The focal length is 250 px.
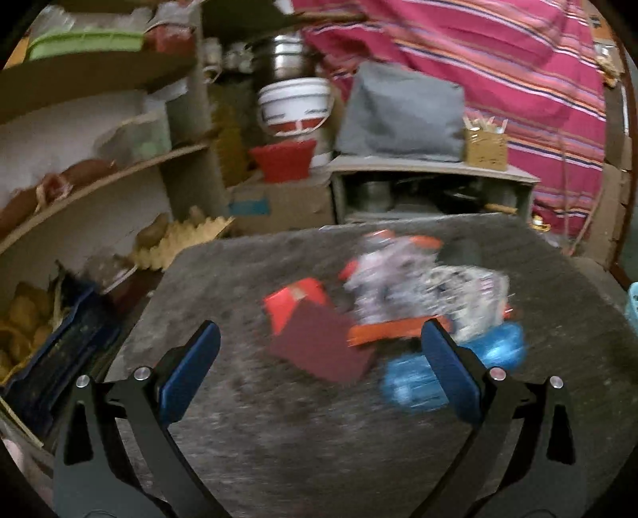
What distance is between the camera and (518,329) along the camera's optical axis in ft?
0.51

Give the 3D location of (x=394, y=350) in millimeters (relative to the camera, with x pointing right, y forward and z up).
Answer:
(73, 218, -92)

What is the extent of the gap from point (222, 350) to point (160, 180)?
793 mm

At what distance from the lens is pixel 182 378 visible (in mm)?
69

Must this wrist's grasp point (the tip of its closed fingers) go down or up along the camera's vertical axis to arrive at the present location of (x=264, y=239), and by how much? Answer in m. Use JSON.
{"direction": "up", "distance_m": 0.062}

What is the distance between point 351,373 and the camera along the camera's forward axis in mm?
191

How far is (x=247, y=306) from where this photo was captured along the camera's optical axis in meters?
0.29

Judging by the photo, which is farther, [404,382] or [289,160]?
[289,160]

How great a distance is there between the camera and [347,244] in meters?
0.39

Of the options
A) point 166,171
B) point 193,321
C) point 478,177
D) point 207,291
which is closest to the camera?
point 193,321

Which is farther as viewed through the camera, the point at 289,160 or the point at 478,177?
the point at 478,177

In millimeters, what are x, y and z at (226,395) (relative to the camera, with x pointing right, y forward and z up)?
(-85, 189, -129)

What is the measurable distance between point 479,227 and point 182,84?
894 mm

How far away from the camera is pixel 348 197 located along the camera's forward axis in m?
0.92

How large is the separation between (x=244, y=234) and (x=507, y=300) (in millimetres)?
768

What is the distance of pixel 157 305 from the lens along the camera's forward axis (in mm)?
307

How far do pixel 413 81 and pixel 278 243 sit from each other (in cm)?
73.3

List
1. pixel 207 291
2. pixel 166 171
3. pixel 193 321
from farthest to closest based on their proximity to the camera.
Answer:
pixel 166 171 → pixel 207 291 → pixel 193 321

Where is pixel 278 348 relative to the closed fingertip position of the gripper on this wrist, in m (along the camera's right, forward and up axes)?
(-0.036, 0.079, -0.050)

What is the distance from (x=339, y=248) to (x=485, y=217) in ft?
1.07

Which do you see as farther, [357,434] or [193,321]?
[193,321]

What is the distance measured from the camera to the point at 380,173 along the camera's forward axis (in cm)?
86.0

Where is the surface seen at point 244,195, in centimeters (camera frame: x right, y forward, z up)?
(-23.8, 75.1, 19.0)

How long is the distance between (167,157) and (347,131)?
67.0cm

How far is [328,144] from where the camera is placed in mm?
947

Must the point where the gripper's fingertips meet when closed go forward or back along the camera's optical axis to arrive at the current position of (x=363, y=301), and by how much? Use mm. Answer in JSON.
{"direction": "forward", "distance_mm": 76}

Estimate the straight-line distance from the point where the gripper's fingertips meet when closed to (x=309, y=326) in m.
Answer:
0.09
